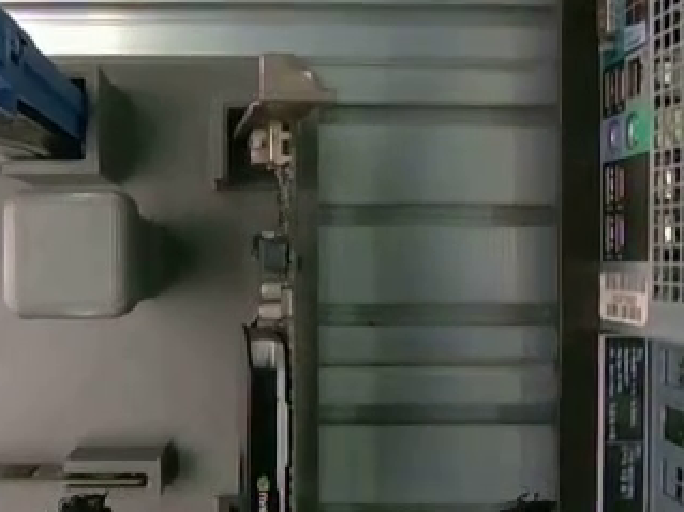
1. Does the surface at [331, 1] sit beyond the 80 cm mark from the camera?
No
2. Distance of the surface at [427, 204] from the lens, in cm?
About 34.0 cm
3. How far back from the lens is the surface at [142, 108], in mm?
About 325 mm
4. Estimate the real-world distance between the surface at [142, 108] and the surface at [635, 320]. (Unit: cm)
About 19.7 cm
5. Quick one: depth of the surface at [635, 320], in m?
About 0.301 m
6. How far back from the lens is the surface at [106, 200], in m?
About 0.185 m
